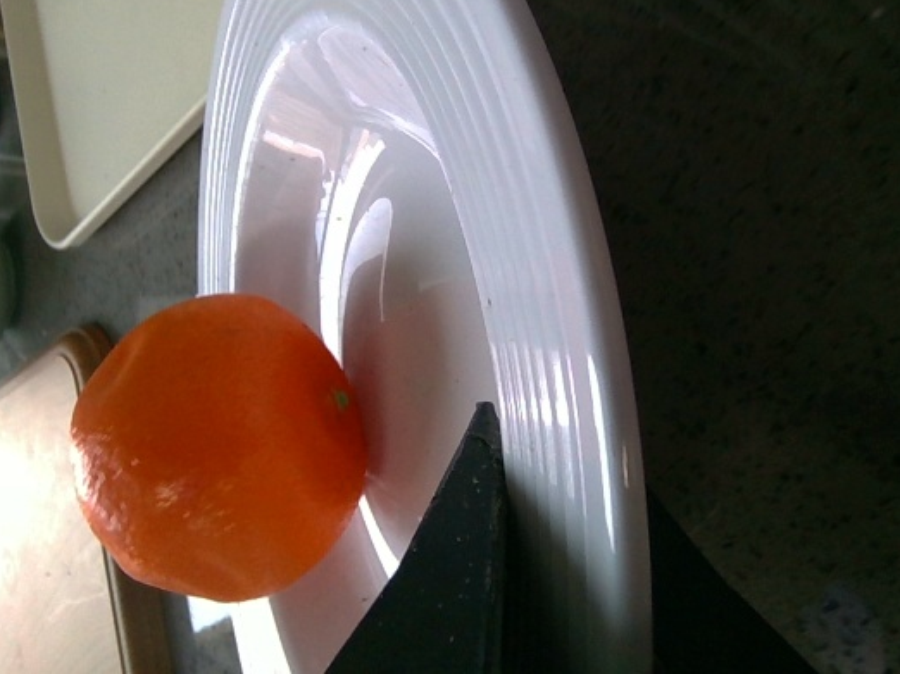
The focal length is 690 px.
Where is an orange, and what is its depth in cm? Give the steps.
Position in the image: (221, 454)
Edge pixels: (128, 335), (310, 567)
Apparent size = sqrt((310 - 128)^2 + (567 - 335)^2) = 295 px
True size ≈ 6.4 cm
Depth = focal length * true size / apparent size = 690 * 6.4 / 295 = 15.0 cm
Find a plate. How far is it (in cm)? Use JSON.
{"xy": [397, 190], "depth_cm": 15.8}
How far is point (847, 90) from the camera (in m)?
0.126
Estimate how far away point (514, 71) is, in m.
0.068
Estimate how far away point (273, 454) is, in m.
0.140
